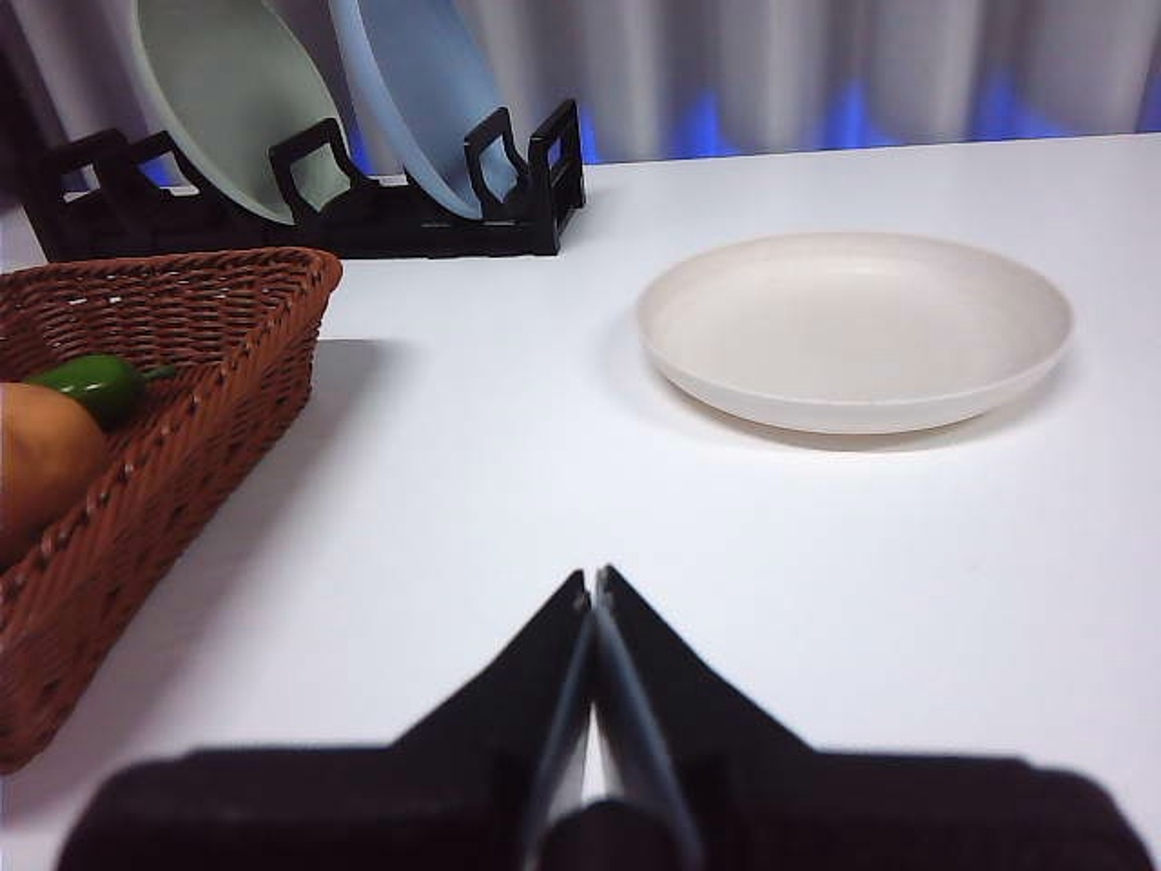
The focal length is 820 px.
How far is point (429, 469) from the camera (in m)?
0.360
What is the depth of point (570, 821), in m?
0.106
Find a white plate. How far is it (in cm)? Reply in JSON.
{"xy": [820, 331], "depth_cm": 42.5}
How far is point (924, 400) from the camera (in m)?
0.315
